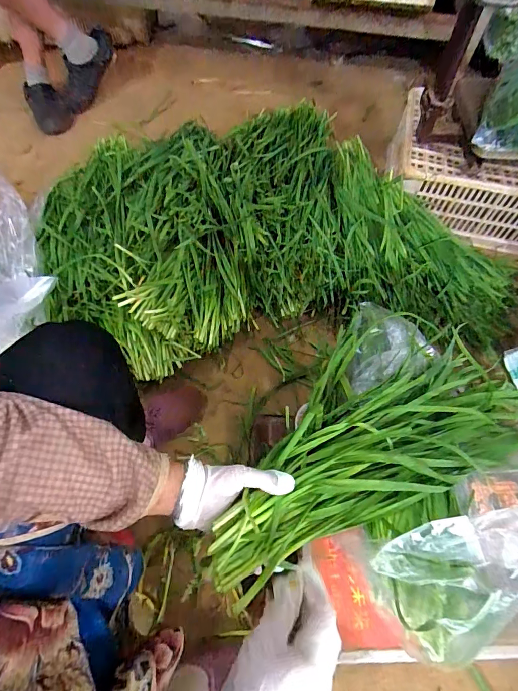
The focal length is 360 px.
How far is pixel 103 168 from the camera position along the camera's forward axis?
80.3cm

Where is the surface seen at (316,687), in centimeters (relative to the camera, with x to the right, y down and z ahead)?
(4.2, 24.6, 27.4)

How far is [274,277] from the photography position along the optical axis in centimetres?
75.8

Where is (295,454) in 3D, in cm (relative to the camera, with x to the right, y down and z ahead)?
(4.1, 12.1, 41.1)

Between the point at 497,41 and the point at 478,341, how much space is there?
1010 mm

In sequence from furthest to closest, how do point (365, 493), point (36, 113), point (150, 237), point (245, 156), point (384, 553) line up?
1. point (36, 113)
2. point (245, 156)
3. point (150, 237)
4. point (365, 493)
5. point (384, 553)

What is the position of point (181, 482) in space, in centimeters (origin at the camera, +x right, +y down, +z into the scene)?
(-8.2, 14.3, 38.8)

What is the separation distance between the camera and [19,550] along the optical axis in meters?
0.343

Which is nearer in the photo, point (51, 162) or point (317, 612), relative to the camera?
point (317, 612)

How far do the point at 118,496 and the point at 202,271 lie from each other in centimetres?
50.0

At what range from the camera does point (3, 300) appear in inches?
28.10

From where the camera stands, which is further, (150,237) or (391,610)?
(150,237)

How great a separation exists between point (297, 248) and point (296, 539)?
0.513m

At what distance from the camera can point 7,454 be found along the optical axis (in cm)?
28.4

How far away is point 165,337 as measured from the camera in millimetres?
709

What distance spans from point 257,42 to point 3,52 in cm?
94.0

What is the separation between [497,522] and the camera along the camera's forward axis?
1.063 feet

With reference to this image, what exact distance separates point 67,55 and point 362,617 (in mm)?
1596

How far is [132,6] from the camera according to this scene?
1.171 metres

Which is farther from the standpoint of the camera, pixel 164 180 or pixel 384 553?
pixel 164 180

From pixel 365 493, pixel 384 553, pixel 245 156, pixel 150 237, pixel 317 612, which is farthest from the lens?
pixel 245 156

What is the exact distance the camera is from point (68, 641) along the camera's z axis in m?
0.383

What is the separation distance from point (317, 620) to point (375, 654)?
0.206 meters
